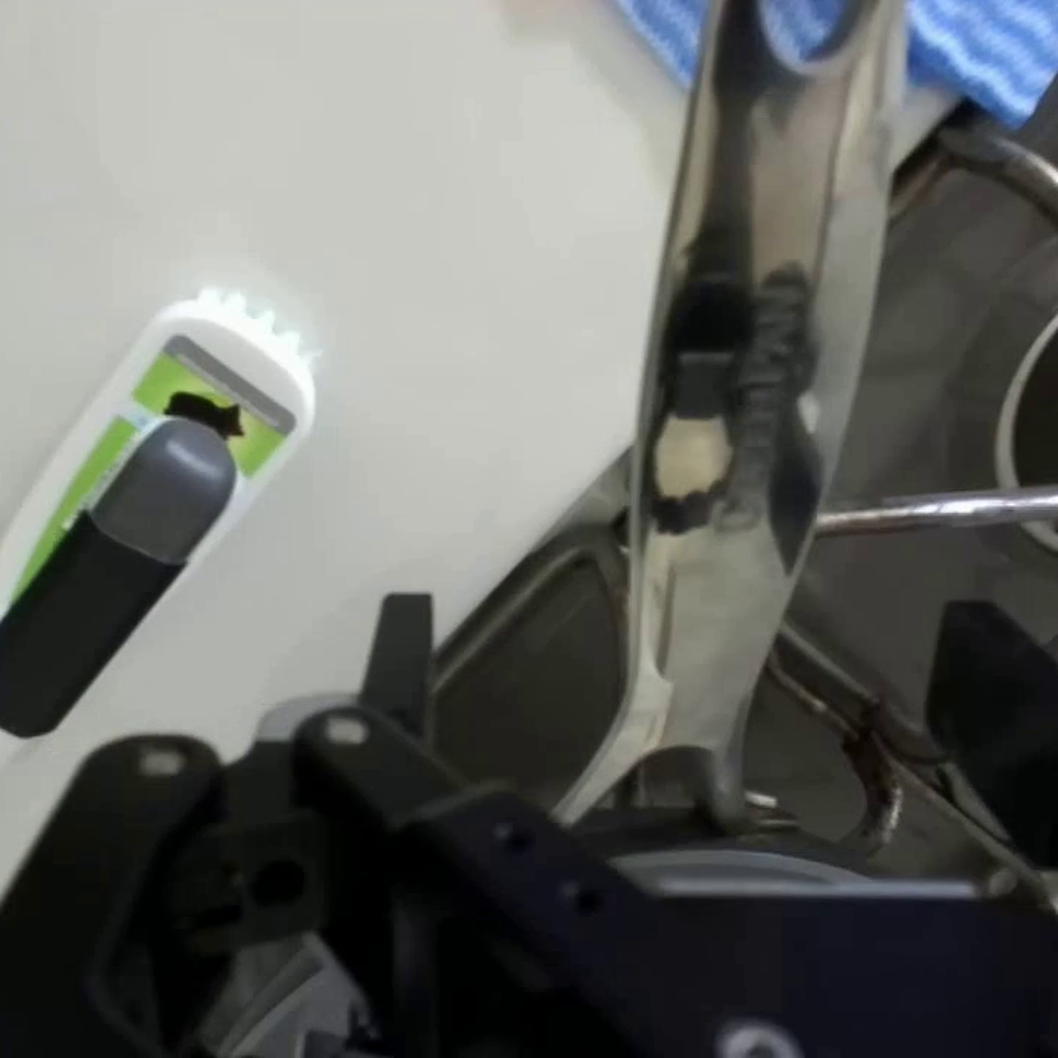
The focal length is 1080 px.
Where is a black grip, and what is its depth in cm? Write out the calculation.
Position in the image: (94, 589)
Edges: (20, 597), (106, 663)
Span in pixels = sqrt((106 - 20)^2 + (663 - 597)^2) = 108 px
True span: about 2.0 cm
Distance from the camera = focal length * true span / span in pixels = 1080 * 2.0 / 108 = 20.0 cm
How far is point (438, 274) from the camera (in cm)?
24.0
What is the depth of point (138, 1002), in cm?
8.4
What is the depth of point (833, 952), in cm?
8.9
